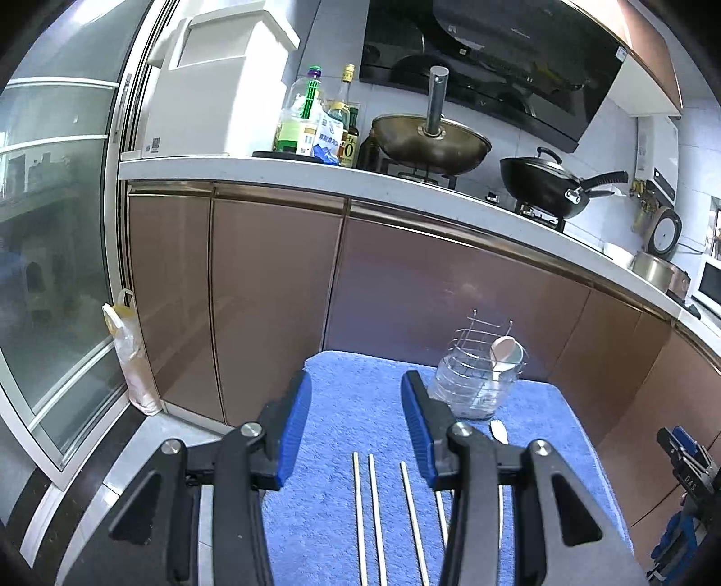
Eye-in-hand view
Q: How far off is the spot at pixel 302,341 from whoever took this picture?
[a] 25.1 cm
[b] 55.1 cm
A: b
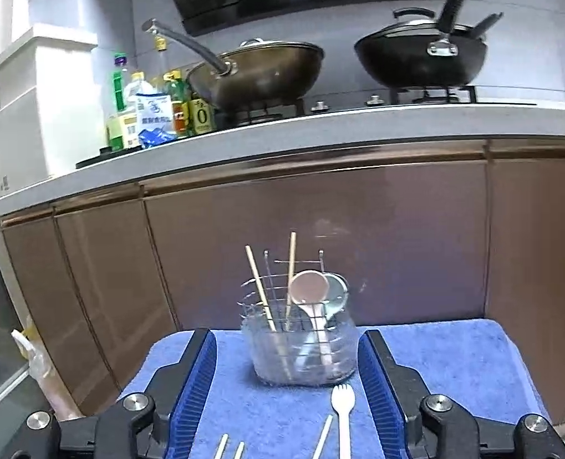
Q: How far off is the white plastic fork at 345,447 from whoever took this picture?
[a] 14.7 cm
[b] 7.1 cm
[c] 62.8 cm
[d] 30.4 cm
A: d
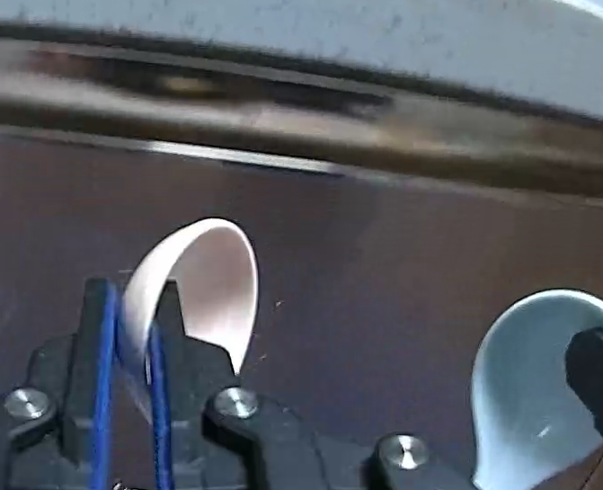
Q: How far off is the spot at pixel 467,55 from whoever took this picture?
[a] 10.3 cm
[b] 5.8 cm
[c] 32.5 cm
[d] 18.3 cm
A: d
